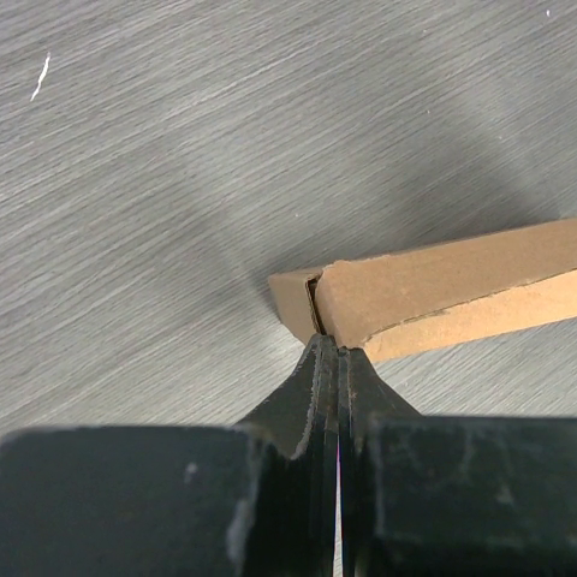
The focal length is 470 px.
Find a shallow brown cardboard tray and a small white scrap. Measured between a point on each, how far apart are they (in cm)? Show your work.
Shallow brown cardboard tray: at (440, 295), depth: about 14.9 cm
Small white scrap: at (46, 66), depth: about 23.6 cm
Difference in the image plane: about 21.5 cm
Depth difference = 23.6 - 14.9 = 8.7 cm
Total distance = sqrt(difference in the image plane^2 + depth difference^2) = sqrt(21.5^2 + 8.7^2) = 23.2 cm
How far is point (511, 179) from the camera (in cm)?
31.3
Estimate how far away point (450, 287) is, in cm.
15.1
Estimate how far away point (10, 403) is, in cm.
24.2
